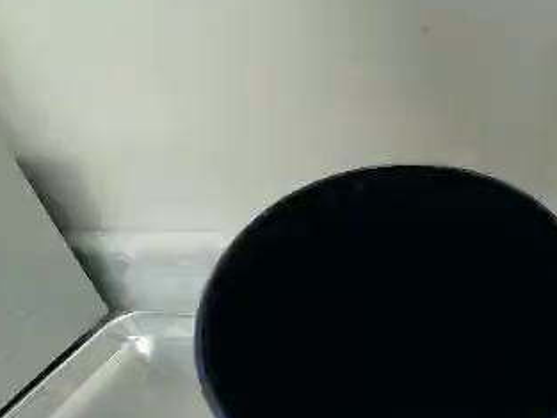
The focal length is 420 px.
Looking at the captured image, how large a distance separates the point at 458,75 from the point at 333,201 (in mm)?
248

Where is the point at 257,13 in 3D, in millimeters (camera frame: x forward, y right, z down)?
(368, -11, -147)

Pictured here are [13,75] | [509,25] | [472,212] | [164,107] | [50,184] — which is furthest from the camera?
[50,184]

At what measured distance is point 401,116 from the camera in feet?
1.150

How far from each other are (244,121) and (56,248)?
0.218m

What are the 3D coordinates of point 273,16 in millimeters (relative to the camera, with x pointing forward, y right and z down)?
(364, 0, -144)

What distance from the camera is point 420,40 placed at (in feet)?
1.053

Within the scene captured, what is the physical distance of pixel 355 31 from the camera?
0.340m

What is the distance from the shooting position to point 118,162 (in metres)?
0.496

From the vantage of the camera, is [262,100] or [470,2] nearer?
[470,2]

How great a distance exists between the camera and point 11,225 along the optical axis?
0.439m

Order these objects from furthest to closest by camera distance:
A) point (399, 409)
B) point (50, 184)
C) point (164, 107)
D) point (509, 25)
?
point (50, 184) > point (164, 107) > point (509, 25) > point (399, 409)

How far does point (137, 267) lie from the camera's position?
1.693 ft

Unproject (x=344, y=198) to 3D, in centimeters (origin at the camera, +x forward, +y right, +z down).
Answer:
(12.6, 1.9, -0.3)

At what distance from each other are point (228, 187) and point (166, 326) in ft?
0.553

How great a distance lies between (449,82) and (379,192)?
243 mm

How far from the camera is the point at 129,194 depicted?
51.1cm

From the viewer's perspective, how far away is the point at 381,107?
13.97 inches

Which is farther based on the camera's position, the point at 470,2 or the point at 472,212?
the point at 470,2

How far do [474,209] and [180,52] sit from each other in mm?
348

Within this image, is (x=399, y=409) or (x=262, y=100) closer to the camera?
(x=399, y=409)

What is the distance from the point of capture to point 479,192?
0.109 m

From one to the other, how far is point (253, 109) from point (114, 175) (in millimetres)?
181
